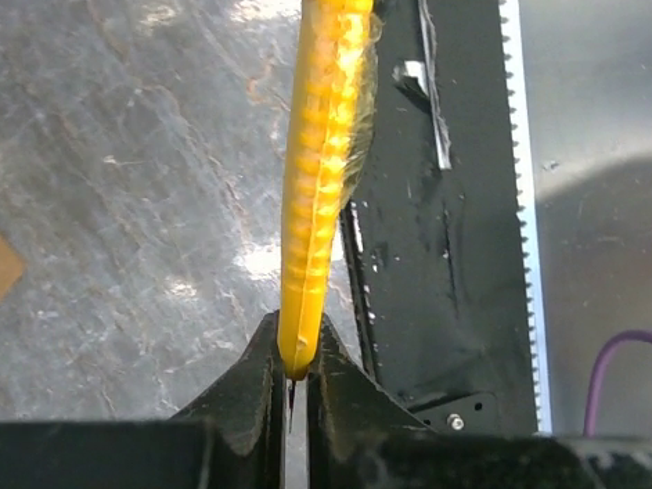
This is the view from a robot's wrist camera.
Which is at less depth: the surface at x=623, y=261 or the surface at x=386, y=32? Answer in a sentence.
I'd say the surface at x=386, y=32.
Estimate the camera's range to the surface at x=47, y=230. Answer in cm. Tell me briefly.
Approximately 29.2 cm.
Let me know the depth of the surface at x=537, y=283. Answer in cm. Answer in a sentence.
That's 38.5 cm.
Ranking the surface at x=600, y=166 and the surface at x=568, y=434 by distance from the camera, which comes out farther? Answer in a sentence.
It's the surface at x=600, y=166.
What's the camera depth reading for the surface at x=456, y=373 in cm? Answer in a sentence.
It's roughly 38.0 cm from the lens.
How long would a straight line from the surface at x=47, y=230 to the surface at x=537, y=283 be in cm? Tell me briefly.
Estimated: 31.7 cm.
